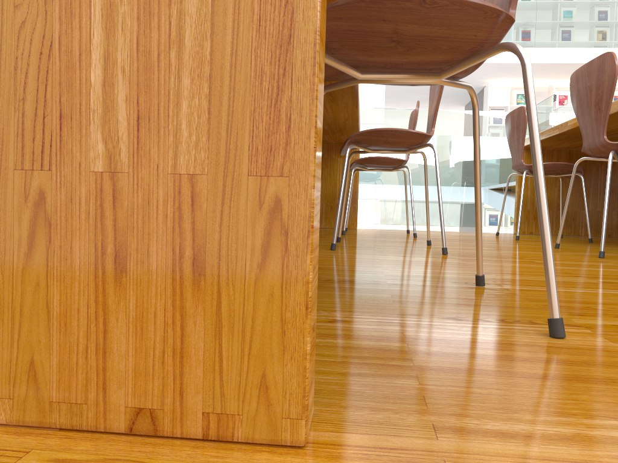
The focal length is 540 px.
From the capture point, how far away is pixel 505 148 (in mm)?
3521

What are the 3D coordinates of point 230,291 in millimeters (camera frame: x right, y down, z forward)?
(-47, 36, 317)

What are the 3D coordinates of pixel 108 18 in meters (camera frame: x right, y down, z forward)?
(-0.12, -0.13, 0.32)

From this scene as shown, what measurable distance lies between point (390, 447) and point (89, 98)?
0.91 ft

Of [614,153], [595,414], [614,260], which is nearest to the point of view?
[595,414]

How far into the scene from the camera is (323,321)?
67cm

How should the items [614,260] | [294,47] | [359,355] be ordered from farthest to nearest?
1. [614,260]
2. [359,355]
3. [294,47]

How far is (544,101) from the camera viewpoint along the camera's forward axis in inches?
210

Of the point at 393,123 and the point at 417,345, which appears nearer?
the point at 417,345

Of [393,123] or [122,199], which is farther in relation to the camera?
[393,123]

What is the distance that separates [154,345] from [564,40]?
8.98 metres

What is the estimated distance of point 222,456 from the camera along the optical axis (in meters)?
0.31

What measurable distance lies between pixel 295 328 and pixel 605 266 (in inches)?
56.7

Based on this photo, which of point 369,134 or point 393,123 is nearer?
point 369,134

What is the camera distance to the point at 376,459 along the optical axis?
0.31 metres

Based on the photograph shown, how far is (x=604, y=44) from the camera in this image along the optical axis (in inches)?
309

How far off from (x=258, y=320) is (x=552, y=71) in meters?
9.19

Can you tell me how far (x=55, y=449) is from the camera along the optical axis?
12.1 inches

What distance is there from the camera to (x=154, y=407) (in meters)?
0.32

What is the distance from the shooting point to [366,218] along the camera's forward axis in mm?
3560

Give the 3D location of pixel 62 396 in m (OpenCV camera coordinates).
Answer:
(-0.15, 0.10, 0.33)

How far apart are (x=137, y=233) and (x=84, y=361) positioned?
9cm

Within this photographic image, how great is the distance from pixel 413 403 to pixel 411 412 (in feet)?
0.06
